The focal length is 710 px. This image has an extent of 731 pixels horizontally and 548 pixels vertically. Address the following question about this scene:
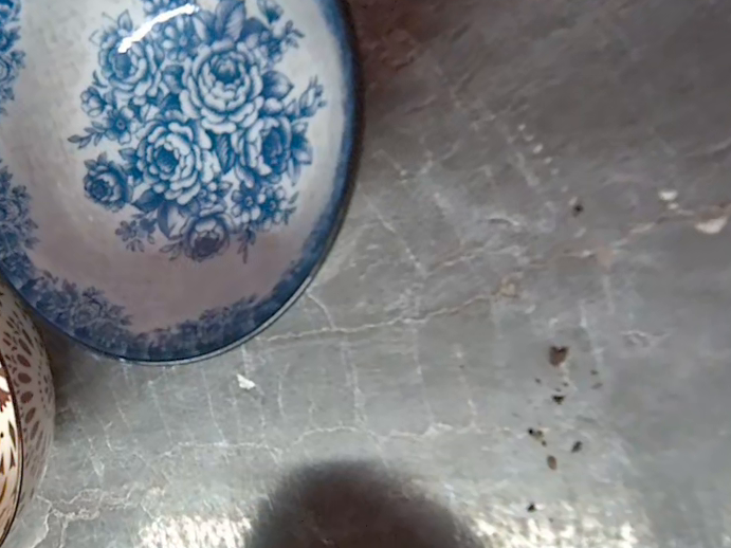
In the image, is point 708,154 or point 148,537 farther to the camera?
point 148,537

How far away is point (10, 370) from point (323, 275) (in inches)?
3.93

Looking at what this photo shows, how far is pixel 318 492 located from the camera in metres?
0.240

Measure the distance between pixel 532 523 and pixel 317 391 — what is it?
0.067 m

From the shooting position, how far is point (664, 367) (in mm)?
214

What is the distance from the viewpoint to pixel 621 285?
0.699ft

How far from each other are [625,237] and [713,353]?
3.2 cm

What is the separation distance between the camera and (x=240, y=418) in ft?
0.794

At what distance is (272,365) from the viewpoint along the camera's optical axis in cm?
23.7

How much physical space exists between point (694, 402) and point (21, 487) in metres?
0.181

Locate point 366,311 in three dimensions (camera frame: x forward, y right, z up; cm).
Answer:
(22.8, -0.2, -1.1)

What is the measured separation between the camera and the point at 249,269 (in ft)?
0.667

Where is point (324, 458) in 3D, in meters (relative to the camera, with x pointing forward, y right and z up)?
(0.237, -0.015, -0.055)

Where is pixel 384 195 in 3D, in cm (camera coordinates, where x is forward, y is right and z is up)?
(22.1, 0.3, 2.1)

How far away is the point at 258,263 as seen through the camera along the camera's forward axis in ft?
0.667

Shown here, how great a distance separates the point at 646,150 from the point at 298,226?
84mm

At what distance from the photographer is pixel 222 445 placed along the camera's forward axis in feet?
0.803

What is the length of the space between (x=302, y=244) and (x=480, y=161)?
0.193 ft

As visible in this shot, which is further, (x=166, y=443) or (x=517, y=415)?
(x=166, y=443)

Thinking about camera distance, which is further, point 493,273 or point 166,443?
point 166,443

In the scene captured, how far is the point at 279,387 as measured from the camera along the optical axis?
0.237m
